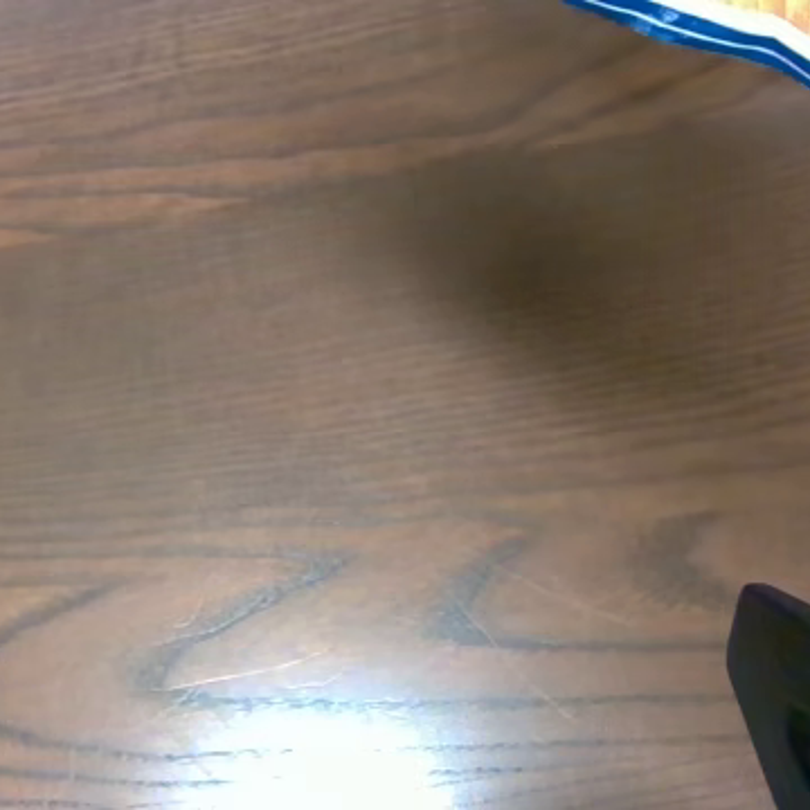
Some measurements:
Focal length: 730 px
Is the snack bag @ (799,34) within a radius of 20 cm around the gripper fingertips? nope
